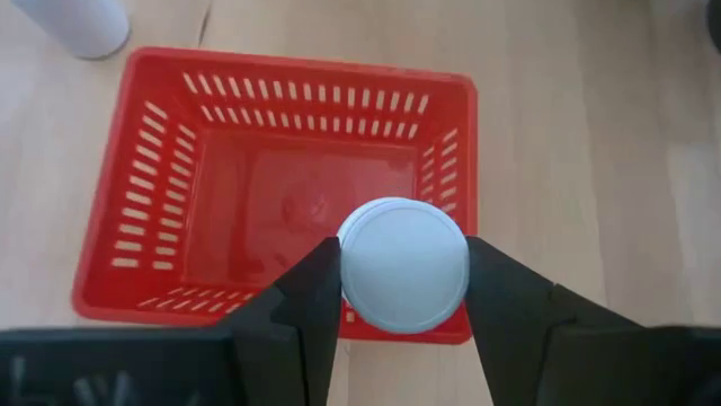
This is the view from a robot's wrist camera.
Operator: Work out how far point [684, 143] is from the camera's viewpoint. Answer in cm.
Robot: 22.5 cm
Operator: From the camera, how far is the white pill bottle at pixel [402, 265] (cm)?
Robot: 9.7 cm
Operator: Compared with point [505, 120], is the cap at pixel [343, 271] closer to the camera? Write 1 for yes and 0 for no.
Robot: 1
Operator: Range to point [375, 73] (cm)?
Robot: 16.1 cm
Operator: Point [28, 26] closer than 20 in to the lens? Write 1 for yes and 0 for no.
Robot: 1
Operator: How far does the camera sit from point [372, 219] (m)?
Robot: 0.100 m
